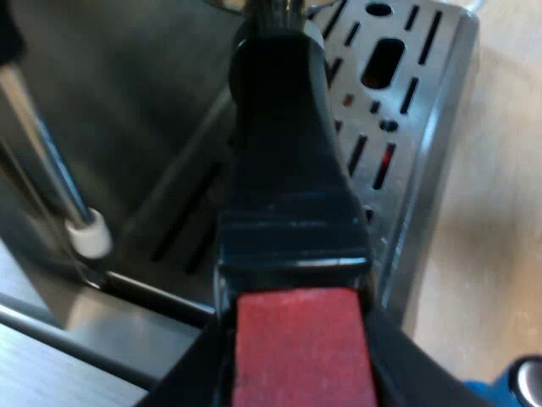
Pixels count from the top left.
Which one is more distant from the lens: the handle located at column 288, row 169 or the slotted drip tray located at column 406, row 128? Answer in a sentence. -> It would be the slotted drip tray.
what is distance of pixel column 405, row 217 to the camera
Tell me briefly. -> Depth: 24.3 cm.
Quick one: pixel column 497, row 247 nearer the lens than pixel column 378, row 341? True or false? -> False
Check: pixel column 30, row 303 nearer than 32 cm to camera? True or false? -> True
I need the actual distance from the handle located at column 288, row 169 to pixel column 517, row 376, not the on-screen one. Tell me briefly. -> ~13.7 cm
